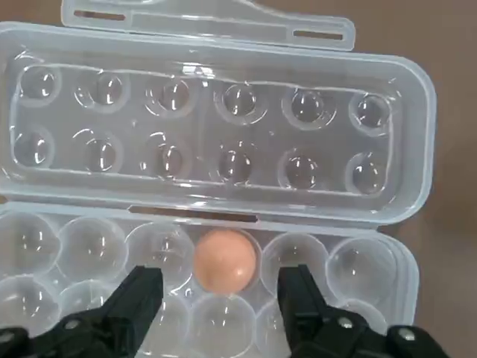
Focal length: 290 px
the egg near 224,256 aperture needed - 40mm
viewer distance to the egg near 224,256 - 180mm
